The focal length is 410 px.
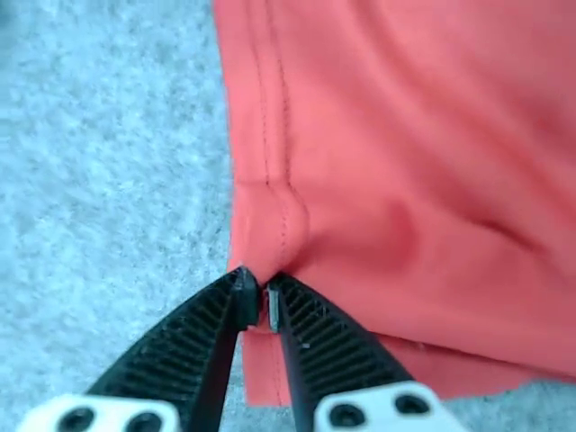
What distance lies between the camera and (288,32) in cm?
12.8

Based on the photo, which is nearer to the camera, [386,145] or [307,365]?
[307,365]

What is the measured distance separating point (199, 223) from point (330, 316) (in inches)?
2.26

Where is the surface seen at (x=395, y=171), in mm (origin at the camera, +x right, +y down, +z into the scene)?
(37, -12, 129)

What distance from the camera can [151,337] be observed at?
9.3 centimetres

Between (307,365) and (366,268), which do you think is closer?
(307,365)

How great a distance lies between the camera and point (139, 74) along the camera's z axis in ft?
0.436

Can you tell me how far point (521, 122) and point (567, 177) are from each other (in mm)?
22

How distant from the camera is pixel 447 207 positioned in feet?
0.427

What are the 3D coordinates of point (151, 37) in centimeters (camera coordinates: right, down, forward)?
(-4.0, -5.5, 13.1)

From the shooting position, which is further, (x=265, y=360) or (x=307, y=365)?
(x=265, y=360)

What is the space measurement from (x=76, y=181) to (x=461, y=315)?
5.23 inches

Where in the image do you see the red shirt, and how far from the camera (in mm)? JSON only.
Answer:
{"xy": [406, 162], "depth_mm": 129}

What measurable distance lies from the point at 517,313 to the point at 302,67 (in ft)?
0.340

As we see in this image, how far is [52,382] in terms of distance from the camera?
0.477 ft

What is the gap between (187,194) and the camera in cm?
13.6

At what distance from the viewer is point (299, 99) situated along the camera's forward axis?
0.129m

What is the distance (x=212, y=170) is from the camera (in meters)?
0.135
